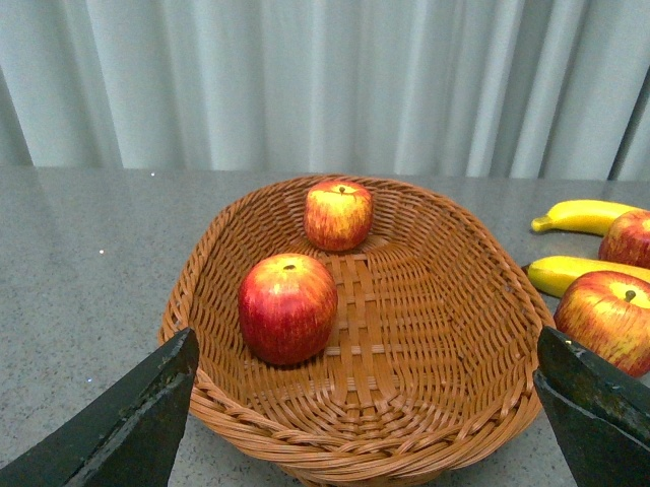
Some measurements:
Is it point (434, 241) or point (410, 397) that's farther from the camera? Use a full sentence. Depth comparison of point (434, 241) and point (410, 397): the farther is point (434, 241).
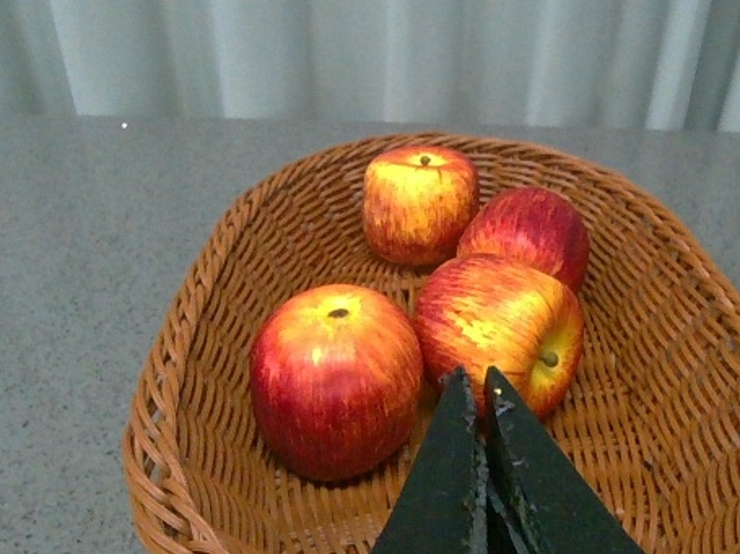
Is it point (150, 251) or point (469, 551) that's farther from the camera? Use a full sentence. Depth comparison of point (150, 251) and point (469, 551): the farther is point (150, 251).
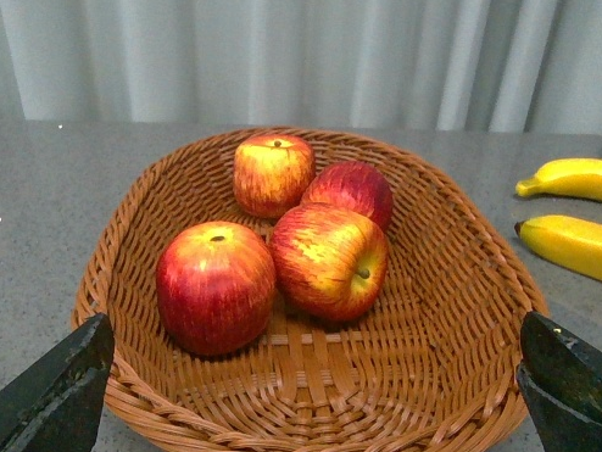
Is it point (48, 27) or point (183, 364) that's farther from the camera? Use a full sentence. Depth comparison of point (48, 27) and point (183, 364): the farther is point (48, 27).
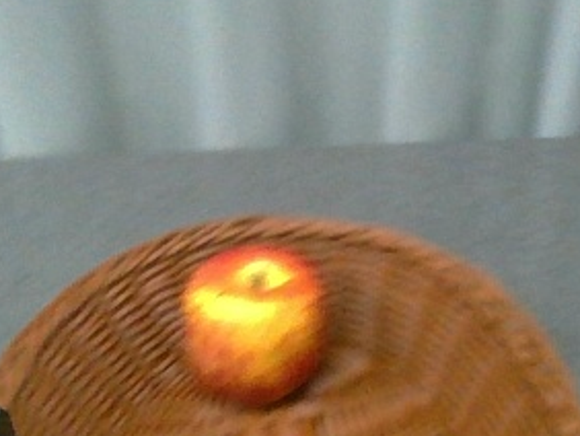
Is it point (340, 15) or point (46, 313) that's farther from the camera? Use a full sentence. Depth comparison of point (340, 15) and point (46, 313): the farther is point (340, 15).
